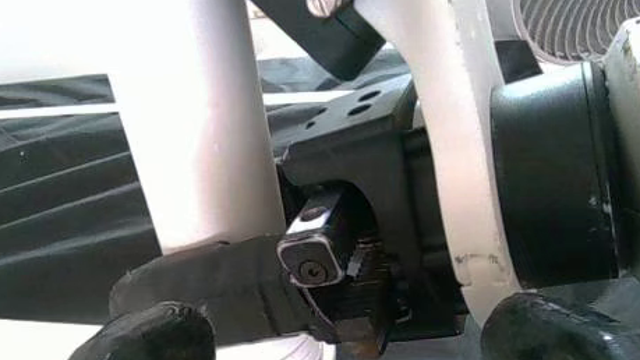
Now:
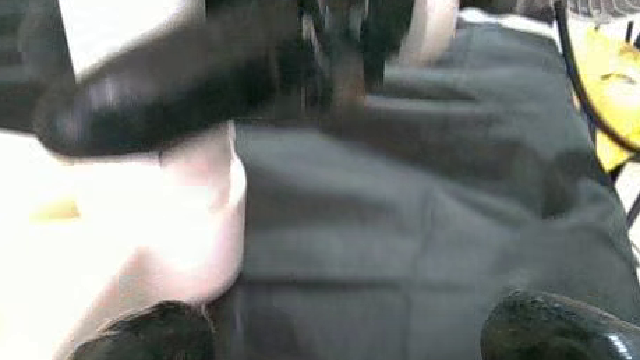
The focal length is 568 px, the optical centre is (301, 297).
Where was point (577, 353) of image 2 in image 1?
on the gripper
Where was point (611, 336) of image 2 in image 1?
on the gripper
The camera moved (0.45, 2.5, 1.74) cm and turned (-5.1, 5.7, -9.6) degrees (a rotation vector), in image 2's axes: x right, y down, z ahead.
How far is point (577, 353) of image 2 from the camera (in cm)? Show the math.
In image 1: it moves with the camera, so can't triangulate
Depth ~ 7.4 cm
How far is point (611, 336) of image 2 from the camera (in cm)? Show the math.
In image 1: it moves with the camera, so can't triangulate
Depth ~ 7.3 cm
